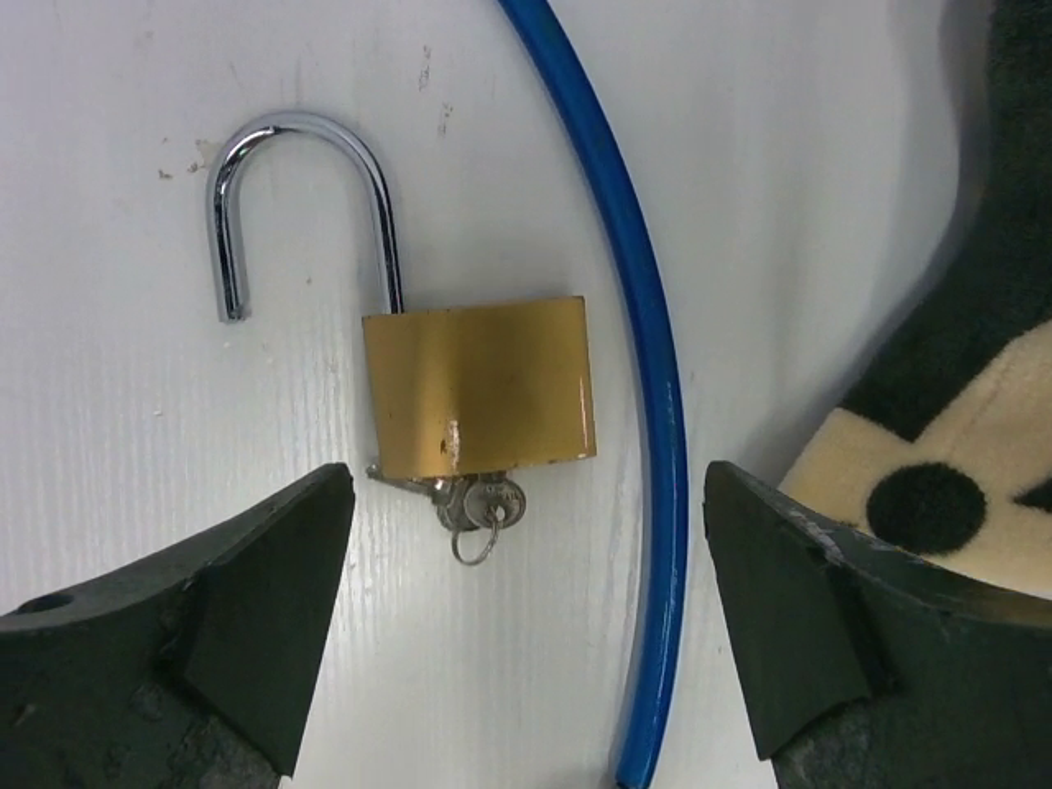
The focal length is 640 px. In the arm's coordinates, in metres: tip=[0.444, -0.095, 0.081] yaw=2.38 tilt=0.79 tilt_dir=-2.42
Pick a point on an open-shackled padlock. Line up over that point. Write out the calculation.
Open-shackled padlock: at (480, 387)
Where the gripper would land: (514, 443)
Error right in the image: about -0.009 m
Error up in the image: about 0.017 m
Image right, in the arm's axes = (cos(yaw), sin(yaw)) = (cos(2.38), sin(2.38)) = (-0.724, 0.690)
Image up, in the arm's axes = (-sin(yaw), cos(yaw)) = (-0.690, -0.724)
Move = error right * image right + error up * image up = -0.009 * (-0.724, 0.690) + 0.017 * (-0.690, -0.724) = (-0.005, -0.019) m
Target = tip + move = (0.444, -0.095) + (-0.005, -0.019) = (0.439, -0.114) m
Length of the move = sqrt((-0.005)^2 + (-0.019)^2) = 0.01965 m
Lined up to begin with (within 0.02 m)? 0.01965 < 0.02, so yes
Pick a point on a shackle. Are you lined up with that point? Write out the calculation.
Shackle: at (293, 122)
Where the gripper would land: (514, 443)
Error right in the image: about -0.064 m
Error up in the image: about 0.096 m
Image right, in the arm's axes = (cos(yaw), sin(yaw)) = (cos(2.38), sin(2.38)) = (-0.724, 0.690)
Image up, in the arm's axes = (-sin(yaw), cos(yaw)) = (-0.690, -0.724)
Move = error right * image right + error up * image up = -0.064 * (-0.724, 0.690) + 0.096 * (-0.690, -0.724) = (-0.020, -0.114) m
Target = tip + move = (0.444, -0.095) + (-0.020, -0.114) = (0.424, -0.209) m
Length of the move = sqrt((-0.020)^2 + (-0.114)^2) = 0.116 m
Lined up (within 0.02 m)? 0.116 >= 0.02, so no
